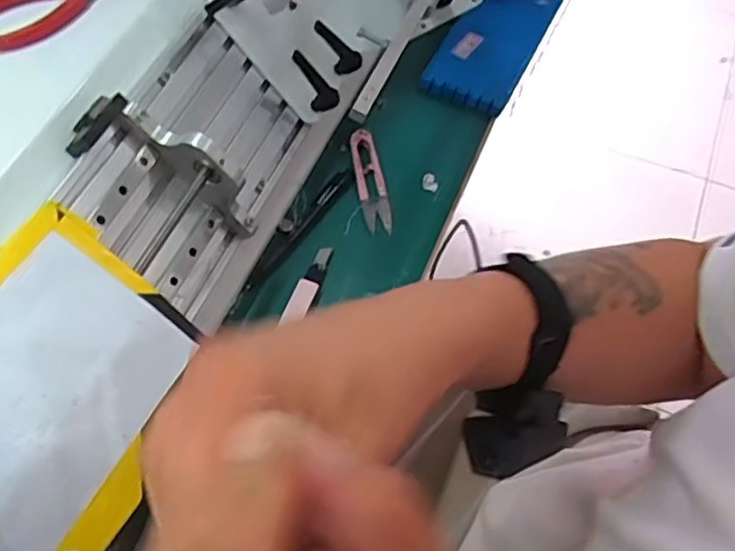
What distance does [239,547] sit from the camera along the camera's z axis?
0.445 ft

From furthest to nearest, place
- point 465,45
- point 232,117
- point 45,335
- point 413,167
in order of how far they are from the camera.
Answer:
1. point 465,45
2. point 413,167
3. point 232,117
4. point 45,335

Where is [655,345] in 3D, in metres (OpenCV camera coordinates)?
(0.165, 0.042, 0.399)

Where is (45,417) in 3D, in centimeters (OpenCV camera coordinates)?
(-16.9, 7.4, 32.6)

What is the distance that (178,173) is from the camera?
17.18 inches

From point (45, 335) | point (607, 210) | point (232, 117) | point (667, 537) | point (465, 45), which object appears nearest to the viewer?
point (667, 537)

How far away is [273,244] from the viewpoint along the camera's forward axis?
1.706 feet

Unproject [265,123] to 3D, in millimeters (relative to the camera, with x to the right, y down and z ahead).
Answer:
(-79, -114, 505)

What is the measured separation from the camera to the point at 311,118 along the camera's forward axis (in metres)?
0.523

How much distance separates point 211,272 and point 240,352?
0.629 ft

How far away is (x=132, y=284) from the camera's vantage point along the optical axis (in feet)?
1.212

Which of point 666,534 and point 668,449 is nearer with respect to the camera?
point 666,534

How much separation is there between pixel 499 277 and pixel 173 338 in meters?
0.186

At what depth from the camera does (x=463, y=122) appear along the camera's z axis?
24.34 inches

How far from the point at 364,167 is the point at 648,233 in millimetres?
1548

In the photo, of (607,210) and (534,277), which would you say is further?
(607,210)

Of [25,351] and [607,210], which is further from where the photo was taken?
[607,210]

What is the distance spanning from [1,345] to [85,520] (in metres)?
0.103

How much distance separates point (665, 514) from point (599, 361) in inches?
3.72

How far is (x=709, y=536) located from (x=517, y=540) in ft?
0.529

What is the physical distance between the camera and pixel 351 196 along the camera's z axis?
54.7 cm

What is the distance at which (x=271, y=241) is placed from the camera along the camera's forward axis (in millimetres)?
522

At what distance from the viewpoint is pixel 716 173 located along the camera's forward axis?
209.1cm
